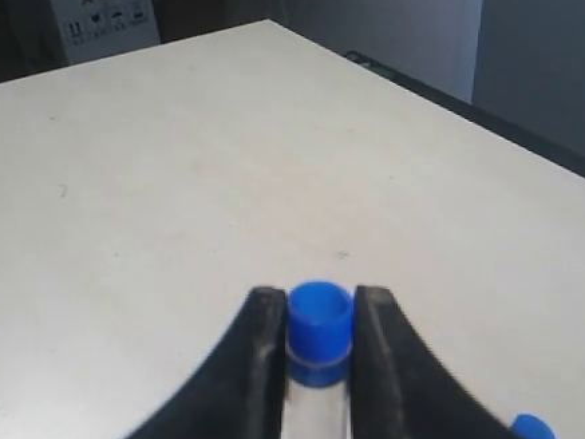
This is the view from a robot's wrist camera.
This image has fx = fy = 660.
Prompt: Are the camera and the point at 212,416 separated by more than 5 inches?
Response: No

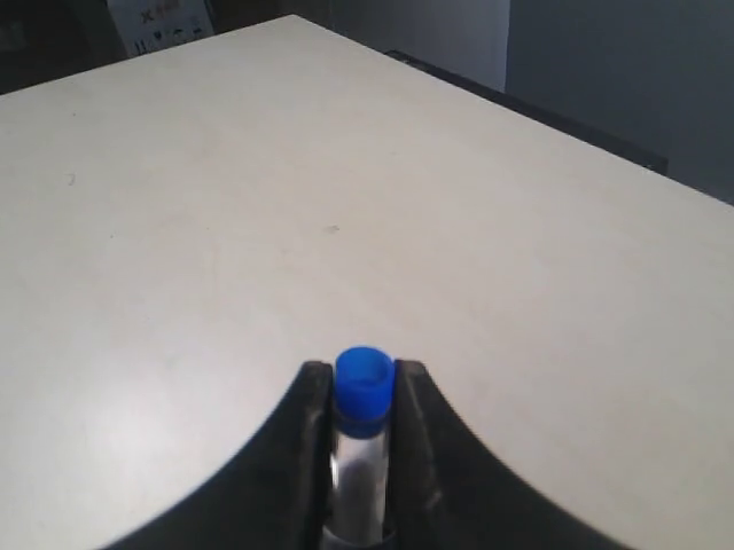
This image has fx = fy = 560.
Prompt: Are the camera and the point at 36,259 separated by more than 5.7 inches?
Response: Yes

